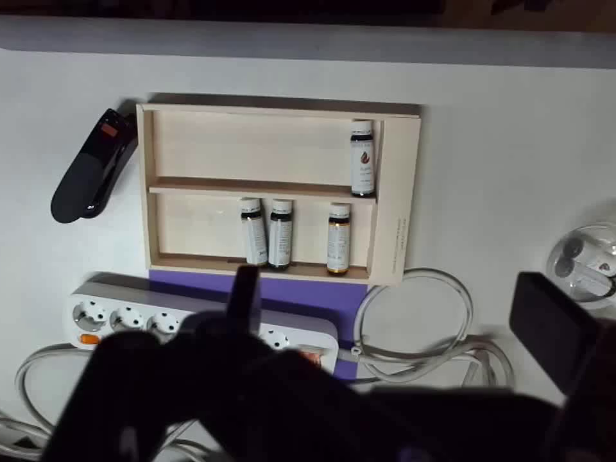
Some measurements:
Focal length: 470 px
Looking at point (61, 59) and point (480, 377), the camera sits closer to point (61, 59).
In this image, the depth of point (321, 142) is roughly 20 in.
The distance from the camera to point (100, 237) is 21 in.
